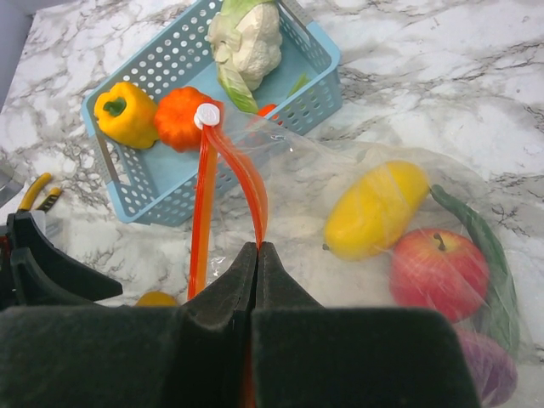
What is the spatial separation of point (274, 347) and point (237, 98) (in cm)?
40.3

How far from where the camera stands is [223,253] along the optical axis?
41.1 cm

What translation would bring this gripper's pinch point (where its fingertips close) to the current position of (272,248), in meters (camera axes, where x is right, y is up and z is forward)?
(0.005, 0.002, -0.014)

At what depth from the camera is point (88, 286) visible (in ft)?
1.12

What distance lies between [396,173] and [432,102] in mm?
135

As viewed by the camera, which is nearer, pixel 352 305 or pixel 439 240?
pixel 439 240

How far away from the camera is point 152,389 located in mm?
30

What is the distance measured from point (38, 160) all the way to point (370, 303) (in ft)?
1.97

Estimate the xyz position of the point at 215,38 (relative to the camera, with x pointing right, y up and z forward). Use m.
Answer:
(-0.069, 0.196, 0.389)

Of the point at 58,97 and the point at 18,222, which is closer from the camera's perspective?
the point at 18,222

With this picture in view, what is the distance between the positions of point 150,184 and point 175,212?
0.09 m

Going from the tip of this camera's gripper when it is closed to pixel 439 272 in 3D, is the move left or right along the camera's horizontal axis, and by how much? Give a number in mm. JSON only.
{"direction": "right", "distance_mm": 133}

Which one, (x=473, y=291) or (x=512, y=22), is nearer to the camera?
(x=473, y=291)

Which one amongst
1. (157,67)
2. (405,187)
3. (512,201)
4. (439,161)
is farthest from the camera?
(157,67)

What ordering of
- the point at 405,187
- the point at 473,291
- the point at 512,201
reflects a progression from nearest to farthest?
the point at 473,291, the point at 405,187, the point at 512,201

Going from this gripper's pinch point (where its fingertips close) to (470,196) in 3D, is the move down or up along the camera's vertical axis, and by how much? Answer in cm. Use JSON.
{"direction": "up", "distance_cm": 2.9}

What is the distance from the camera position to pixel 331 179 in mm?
383

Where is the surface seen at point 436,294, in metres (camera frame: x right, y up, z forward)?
(0.123, -0.067, 0.252)

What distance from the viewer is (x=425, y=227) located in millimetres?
313

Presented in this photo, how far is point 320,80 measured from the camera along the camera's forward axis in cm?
32.6

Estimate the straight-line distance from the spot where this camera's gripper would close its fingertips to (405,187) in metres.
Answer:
0.18

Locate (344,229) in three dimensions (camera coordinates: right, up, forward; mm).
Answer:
(58, -20, 275)

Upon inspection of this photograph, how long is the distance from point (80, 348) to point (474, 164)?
1.241ft

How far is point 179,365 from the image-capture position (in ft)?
0.12

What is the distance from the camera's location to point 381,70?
1.296 feet

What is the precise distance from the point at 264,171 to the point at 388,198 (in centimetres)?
17.2

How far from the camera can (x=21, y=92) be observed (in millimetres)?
660
